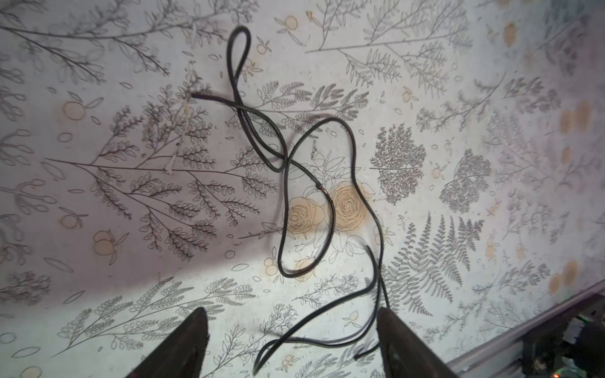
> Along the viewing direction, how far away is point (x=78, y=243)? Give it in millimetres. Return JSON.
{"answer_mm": 116}
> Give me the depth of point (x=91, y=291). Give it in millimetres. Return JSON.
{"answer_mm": 120}
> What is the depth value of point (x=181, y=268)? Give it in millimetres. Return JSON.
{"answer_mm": 135}
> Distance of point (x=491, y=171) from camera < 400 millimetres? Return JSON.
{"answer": true}
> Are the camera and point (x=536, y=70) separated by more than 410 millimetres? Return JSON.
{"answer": false}
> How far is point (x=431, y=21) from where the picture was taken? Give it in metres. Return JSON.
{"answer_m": 0.178}
